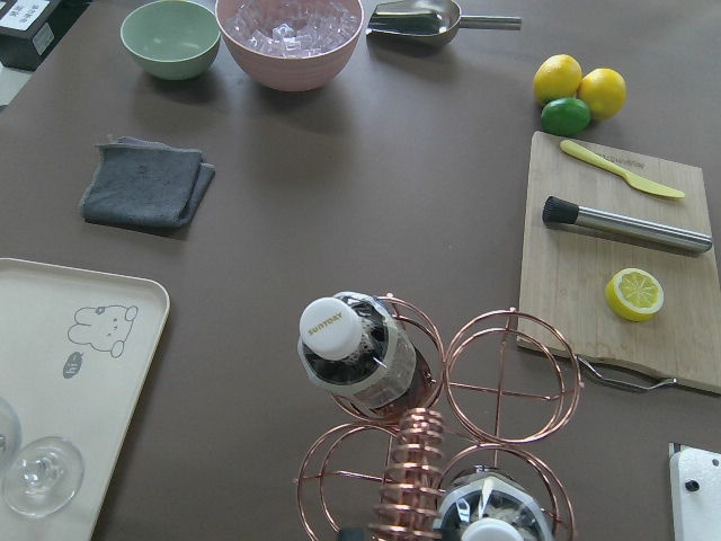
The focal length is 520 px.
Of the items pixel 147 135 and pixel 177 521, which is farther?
pixel 147 135

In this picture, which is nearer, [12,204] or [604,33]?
[12,204]

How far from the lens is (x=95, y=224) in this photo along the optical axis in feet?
2.022

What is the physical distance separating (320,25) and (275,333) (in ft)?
1.493

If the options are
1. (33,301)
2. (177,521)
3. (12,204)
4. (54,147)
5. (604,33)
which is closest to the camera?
(177,521)

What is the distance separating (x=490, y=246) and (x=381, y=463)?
0.967 feet

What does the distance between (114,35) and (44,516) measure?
66.0 centimetres

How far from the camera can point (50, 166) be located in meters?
0.652

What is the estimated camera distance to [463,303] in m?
0.605

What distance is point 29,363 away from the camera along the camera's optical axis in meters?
0.528

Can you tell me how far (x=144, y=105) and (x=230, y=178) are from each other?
6.96 inches

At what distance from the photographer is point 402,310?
0.593 m

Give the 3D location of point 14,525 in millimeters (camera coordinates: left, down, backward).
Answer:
(304, 221, -455)

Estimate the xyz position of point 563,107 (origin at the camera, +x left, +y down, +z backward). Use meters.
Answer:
(-0.280, -0.229, -0.723)

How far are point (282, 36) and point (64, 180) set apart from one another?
345 millimetres

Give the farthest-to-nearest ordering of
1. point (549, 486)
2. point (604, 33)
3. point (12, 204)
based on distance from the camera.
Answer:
point (604, 33)
point (12, 204)
point (549, 486)

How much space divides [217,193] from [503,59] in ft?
1.644

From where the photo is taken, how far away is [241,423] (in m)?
0.518

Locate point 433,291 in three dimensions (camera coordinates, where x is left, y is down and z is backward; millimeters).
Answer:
(-84, 21, -610)

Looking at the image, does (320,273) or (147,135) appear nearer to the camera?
(320,273)

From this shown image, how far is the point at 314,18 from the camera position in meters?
0.754

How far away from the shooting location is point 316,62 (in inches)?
26.26

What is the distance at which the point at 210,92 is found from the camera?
73.8cm
